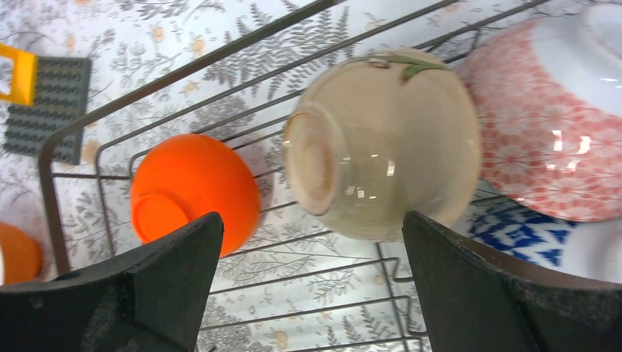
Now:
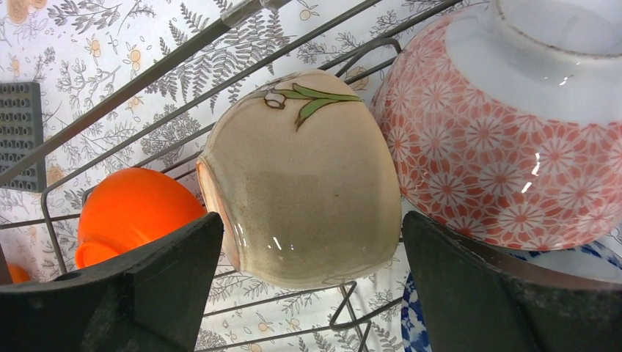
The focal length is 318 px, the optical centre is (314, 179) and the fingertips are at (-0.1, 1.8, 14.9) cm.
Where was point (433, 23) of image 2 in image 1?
[515, 26]
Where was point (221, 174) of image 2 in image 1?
[330, 118]
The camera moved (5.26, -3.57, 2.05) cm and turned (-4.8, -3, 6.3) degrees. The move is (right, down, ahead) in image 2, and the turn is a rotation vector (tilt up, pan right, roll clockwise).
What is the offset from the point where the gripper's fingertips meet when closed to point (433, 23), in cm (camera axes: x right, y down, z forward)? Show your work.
Same point in image 1: (515, 26)
Lens distortion: small
With the camera's turn undone = (515, 26) rotated by (4.8, 3, -6.3) degrees = (529, -39)
Shift in x = 529 - 433 = 96 px
Pixels from centre = 529 - 314 = 215 px
Depth = (focal length * move right - pixels from centre * move ahead) / shift = (318 * 5.26 - 215 * 2.05) / 96 = (1672.68 - 440.75) / 96 = 1231.93 / 96 = 12.8 cm
Right of the camera = (x - centre x) * depth / focal length = (433 - 314) * 12.8 / 318 = 4.8 cm
Down from the camera = (y - centre y) * depth / focal length = (23 - 179) * 12.8 / 318 = -6.3 cm
From the fingertips = (right, down, depth) - fingertips = (4.8, -6.3, 12.8) - (-0.1, 1.8, 14.9) = (4.9, -8.1, -2.1) cm
Is that point where the fingertips would close? no
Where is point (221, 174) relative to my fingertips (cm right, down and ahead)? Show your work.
Same point in image 1: (330, 118)
Lens distortion: small
With the camera's turn undone = (330, 118) rotated by (4.8, 3, -6.3) degrees = (339, 87)
Shift in x = 339 - 221 = 118 px
Pixels from centre = 339 - 314 = 25 px
Depth = (focal length * move right - pixels from centre * move ahead) / shift = (318 * 5.26 - 25 * 2.05) / 118 = (1672.68 - 51.25) / 118 = 1621.43 / 118 = 13.7 cm
Right of the camera = (x - centre x) * depth / focal length = (221 - 314) * 13.7 / 318 = -4.0 cm
Down from the camera = (y - centre y) * depth / focal length = (174 - 179) * 13.7 / 318 = -0.2 cm
From the fingertips = (right, down, depth) - fingertips = (-4.0, -0.2, 13.7) - (-0.1, 1.8, 14.9) = (-3.9, -2.0, -1.2) cm
Is that point where the fingertips would close? no
